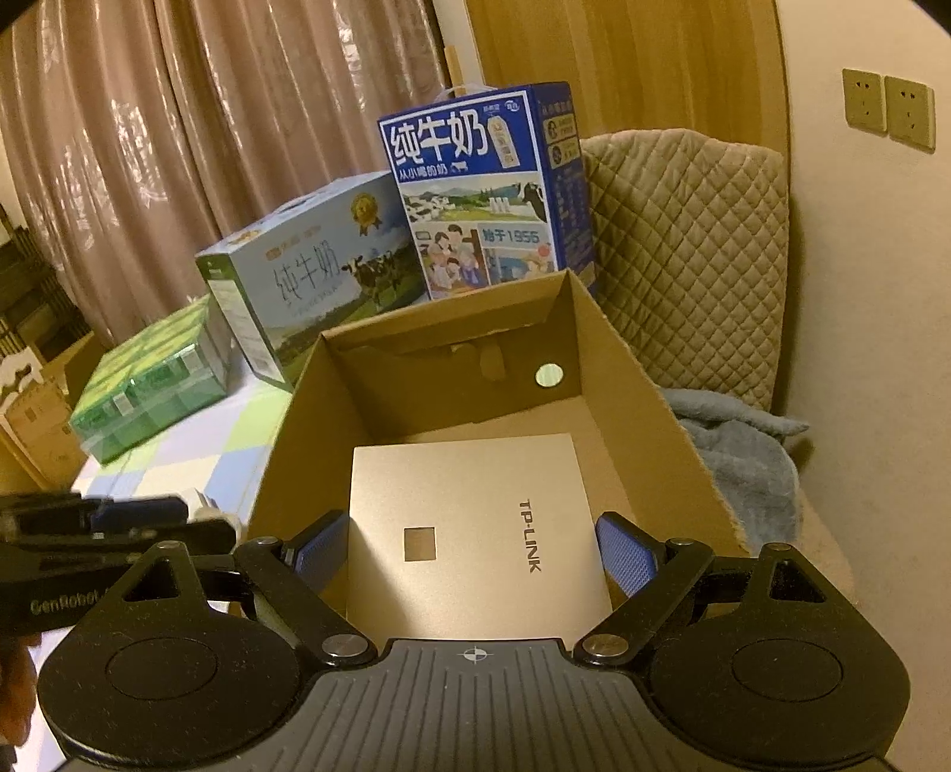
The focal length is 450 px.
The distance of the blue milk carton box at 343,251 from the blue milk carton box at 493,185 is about 8.3 inches.
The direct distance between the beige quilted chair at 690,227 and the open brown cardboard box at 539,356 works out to 14.7 inches.
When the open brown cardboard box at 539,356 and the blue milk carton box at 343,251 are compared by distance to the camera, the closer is the open brown cardboard box.
